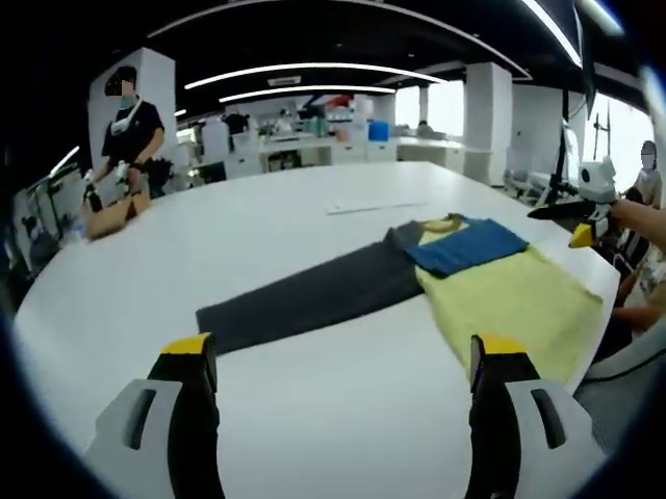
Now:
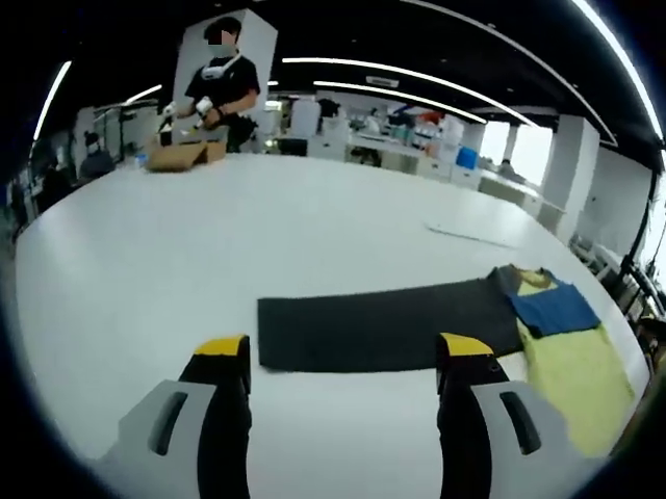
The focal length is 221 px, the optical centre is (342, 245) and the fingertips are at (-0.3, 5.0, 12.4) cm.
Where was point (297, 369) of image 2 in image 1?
[229, 349]
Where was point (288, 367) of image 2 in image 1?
[224, 350]
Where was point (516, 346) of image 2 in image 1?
[416, 290]
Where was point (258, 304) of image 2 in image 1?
[197, 314]
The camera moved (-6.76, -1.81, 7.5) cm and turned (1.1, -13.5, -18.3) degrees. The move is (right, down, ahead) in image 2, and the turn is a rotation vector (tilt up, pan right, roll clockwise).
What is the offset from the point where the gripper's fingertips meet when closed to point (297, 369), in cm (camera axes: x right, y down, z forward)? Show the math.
Same point in image 1: (229, 349)
Lens distortion: noticeable, but triangulation still works here
Without the rotation = (229, 349) rotated by (-1.1, 13.5, 18.3) degrees = (263, 314)
Shift in y = 314 - 369 = -55 px
Pixels from centre = 314 - 245 = 69 px
Depth = (focal length * move down - pixels from centre * move ahead) / shift = (221 * (-1.81) - 69 * 7.5) / (-55) = (-400.01 - 517.5) / (-55) = -917.51 / (-55) = 16.7 cm
Right of the camera: about -3.9 cm
Down from the camera: about 10.8 cm
Offset = (right, down, depth) - fingertips = (-3.9, 10.8, 16.7) - (-0.3, 5.0, 12.4) = (-3.6, 5.8, 4.3) cm
Is that point where the fingertips would close? no
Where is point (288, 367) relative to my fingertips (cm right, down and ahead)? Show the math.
Same point in image 1: (224, 350)
Lens distortion: noticeable, but triangulation still works here
Without the rotation = (224, 350) rotated by (-1.1, 13.5, 18.3) degrees = (259, 313)
Shift in y = 313 - 367 = -54 px
Pixels from centre = 313 - 245 = 68 px
Depth = (focal length * move down - pixels from centre * move ahead) / shift = (221 * (-1.81) - 68 * 7.5) / (-54) = (-400.01 - 510) / (-54) = -910.01 / (-54) = 16.9 cm
Right of the camera: about -4.7 cm
Down from the camera: about 10.7 cm
Offset = (right, down, depth) - fingertips = (-4.7, 10.7, 16.9) - (-0.3, 5.0, 12.4) = (-4.4, 5.7, 4.5) cm
Is that point where the fingertips would close? no
